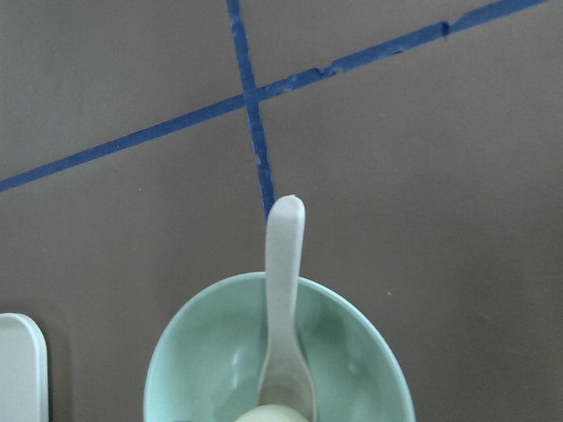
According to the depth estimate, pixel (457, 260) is 223mm from the camera.
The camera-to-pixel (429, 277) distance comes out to 227mm.
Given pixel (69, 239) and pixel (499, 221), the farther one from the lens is pixel (69, 239).
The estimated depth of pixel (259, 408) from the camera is 236mm.
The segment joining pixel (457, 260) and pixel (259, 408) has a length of 141mm.
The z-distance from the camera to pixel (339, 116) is 256mm.
